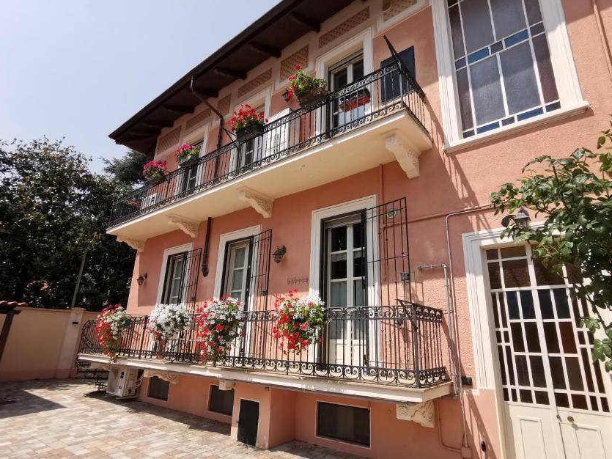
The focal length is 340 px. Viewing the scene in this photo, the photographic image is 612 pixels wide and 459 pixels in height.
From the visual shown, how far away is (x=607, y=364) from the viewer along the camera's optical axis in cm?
219

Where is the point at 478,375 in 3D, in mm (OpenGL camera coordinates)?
(2117, -1777, -3969)

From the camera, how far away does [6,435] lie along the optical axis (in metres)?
5.92

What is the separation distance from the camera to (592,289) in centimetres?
231

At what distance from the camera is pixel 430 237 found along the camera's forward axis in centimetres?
475

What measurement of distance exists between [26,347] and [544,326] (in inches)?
594

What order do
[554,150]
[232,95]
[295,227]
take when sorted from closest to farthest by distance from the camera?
[554,150], [295,227], [232,95]

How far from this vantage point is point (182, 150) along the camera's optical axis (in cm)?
940

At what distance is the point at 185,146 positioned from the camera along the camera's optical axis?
31.3 ft

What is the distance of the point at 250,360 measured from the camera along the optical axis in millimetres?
5448

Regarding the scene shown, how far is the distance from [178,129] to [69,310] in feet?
26.7

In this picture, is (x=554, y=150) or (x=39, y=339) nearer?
(x=554, y=150)

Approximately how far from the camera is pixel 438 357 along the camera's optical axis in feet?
14.0

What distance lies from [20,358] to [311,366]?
1195cm

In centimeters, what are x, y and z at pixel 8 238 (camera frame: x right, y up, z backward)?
(-1145, -37, -1378)

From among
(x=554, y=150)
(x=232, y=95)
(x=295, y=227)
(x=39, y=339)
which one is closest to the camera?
(x=554, y=150)

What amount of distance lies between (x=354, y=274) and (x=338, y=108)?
3222 mm

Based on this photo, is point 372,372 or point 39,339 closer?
point 372,372

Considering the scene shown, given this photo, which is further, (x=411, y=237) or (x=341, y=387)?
(x=411, y=237)

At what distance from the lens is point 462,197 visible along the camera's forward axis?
4619 millimetres

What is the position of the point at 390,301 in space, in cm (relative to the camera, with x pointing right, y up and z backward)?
(125, -106, -488)

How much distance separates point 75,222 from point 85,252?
1621 millimetres

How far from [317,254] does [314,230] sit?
18.3 inches
